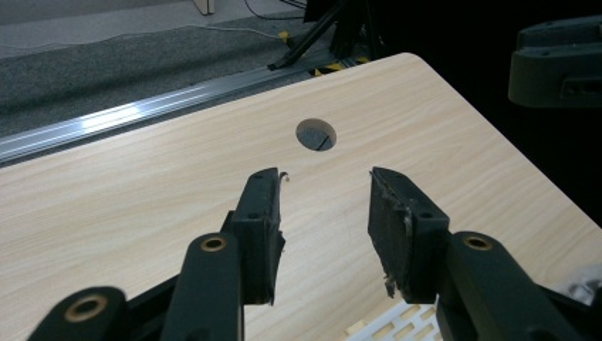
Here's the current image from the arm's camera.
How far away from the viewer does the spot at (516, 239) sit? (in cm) 33.8 cm
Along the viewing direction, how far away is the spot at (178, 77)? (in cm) 119.9 cm
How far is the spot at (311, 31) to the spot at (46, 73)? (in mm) 991 mm
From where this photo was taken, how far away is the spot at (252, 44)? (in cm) 138.0 cm
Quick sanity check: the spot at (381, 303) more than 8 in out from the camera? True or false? True
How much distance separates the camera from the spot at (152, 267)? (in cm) 25.4 cm
